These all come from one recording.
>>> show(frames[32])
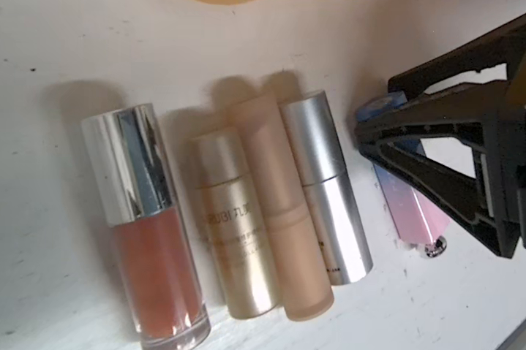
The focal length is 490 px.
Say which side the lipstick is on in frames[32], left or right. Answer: right
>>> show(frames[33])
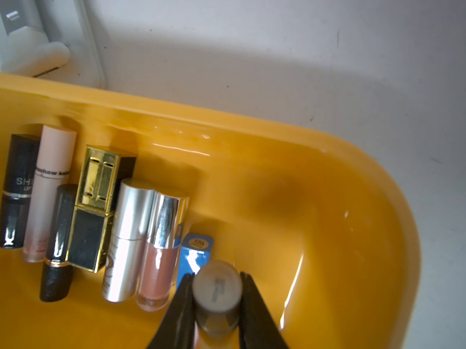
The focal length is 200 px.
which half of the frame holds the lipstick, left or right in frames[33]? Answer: left
